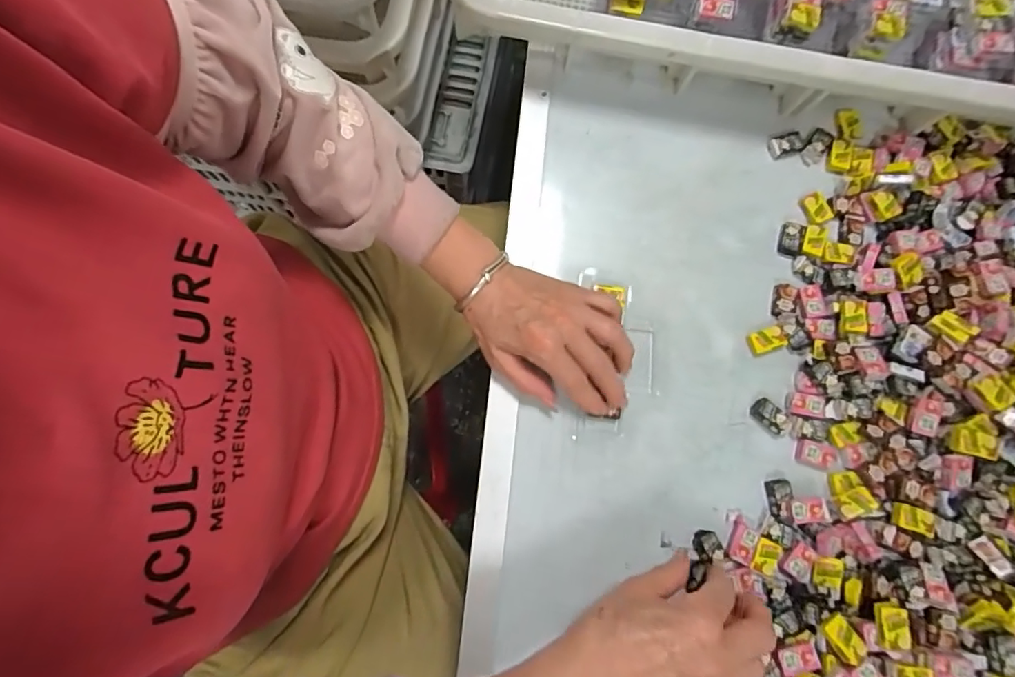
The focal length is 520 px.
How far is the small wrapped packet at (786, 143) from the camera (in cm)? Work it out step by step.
Endpoints: (767, 151), (805, 140)
Actual size ≈ 3.4 cm
Size in the image = √((805 - 767)² + (151 - 140)²) = 40 px
Depth = focal length × actual size / size in the image = 520 × 3.4 / 40 = 44.2 cm
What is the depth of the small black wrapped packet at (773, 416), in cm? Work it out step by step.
Endpoints: (753, 403), (791, 434)
Actual size ≈ 3.9 cm
Size in the image = √((791 - 753)² + (434 - 403)²) = 49 px
Depth = focal length × actual size / size in the image = 520 × 3.9 / 49 = 41.4 cm
